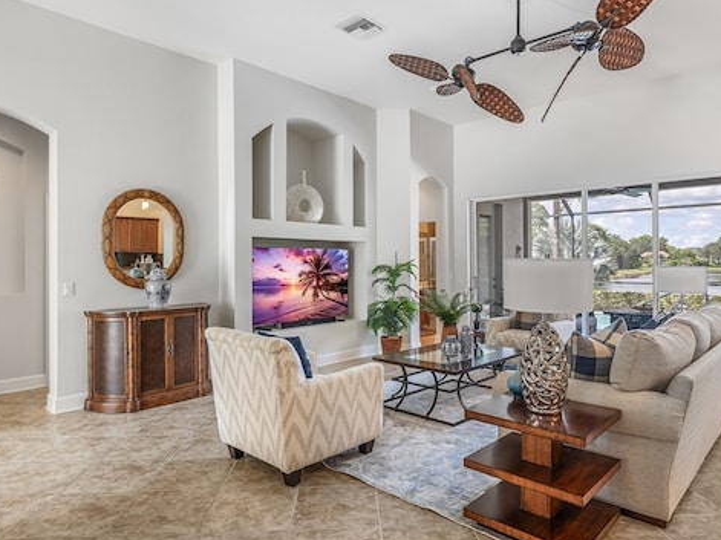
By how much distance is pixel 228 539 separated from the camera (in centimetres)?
231

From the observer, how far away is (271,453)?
9.25 ft

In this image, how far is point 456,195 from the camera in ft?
25.3

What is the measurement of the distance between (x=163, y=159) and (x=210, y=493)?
3.33m

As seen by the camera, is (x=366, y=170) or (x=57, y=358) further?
(x=366, y=170)

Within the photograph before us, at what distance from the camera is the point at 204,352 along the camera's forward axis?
4764 mm

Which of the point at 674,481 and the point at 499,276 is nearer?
the point at 674,481

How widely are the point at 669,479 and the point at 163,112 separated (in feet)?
16.2

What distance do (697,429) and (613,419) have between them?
0.65 m

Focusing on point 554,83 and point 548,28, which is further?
point 554,83

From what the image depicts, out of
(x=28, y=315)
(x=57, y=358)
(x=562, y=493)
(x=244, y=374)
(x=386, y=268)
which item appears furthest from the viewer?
(x=386, y=268)

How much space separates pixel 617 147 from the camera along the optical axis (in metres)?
6.02

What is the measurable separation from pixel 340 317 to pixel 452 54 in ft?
11.0

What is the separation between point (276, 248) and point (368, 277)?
1.40 meters

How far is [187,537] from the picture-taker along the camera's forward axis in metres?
2.32

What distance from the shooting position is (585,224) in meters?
6.39

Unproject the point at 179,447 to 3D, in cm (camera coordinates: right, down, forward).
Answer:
(-123, 121, 345)

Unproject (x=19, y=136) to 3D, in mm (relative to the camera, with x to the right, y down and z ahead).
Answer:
(-3336, -1306, 4947)

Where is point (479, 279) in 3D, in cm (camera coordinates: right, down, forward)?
(186, 14, 770)

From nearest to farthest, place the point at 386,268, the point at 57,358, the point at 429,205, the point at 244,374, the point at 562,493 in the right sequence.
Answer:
the point at 562,493, the point at 244,374, the point at 57,358, the point at 386,268, the point at 429,205

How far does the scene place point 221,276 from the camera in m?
5.34

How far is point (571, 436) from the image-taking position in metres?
2.00

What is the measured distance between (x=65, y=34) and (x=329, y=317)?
3944 mm
